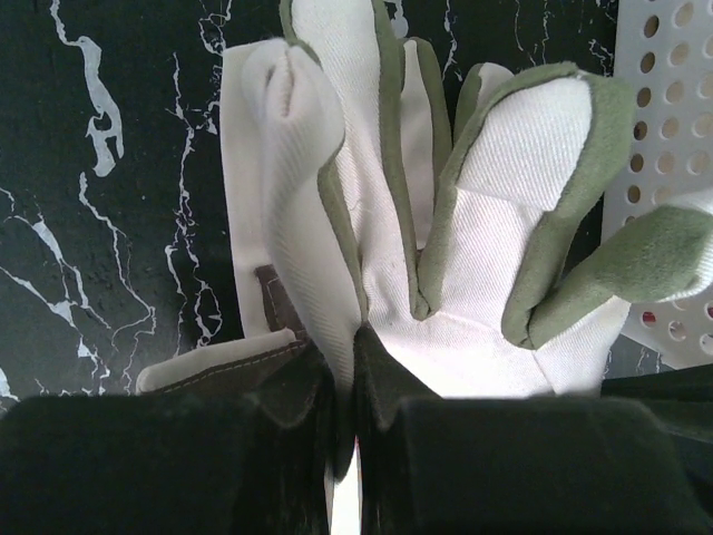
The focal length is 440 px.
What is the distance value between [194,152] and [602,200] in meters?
0.210

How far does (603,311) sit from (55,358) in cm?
21.6

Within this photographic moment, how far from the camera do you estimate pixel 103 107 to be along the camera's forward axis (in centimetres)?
17.3

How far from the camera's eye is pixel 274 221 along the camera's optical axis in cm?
10.9

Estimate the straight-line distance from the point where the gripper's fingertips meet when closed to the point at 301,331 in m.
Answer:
0.067

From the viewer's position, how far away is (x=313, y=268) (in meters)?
0.118

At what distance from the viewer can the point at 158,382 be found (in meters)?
0.159

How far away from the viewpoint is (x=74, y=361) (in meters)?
0.193

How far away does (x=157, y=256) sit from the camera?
7.51 inches

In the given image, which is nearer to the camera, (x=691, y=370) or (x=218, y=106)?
(x=691, y=370)

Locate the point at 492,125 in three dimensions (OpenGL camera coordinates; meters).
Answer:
(0.034, 0.034, -0.101)

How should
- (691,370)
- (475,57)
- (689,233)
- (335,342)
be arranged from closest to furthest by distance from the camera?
(689,233)
(335,342)
(691,370)
(475,57)

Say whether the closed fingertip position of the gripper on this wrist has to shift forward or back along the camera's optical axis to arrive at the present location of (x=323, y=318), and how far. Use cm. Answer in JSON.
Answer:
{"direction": "back", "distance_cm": 2.7}

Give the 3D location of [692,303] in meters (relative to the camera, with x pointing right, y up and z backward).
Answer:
(0.152, -0.014, -0.191)

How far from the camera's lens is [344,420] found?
0.114m

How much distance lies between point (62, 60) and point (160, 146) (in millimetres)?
46

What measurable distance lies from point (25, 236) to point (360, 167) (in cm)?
14.2

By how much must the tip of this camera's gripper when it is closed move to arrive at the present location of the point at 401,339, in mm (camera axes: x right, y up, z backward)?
(19, -5, -2)

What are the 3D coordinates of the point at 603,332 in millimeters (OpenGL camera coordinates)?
(82, -20, -139)

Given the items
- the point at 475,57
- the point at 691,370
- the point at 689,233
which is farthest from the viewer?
the point at 475,57

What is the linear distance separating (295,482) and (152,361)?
167 millimetres

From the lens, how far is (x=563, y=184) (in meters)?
0.101

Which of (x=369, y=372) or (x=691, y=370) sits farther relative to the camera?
(x=691, y=370)

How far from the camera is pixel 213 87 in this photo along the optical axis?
18.1 cm

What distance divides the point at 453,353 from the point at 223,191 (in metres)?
0.118

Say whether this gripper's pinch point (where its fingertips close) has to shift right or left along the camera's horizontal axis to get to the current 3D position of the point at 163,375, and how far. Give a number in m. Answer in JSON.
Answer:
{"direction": "left", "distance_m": 0.068}

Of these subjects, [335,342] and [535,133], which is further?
[335,342]
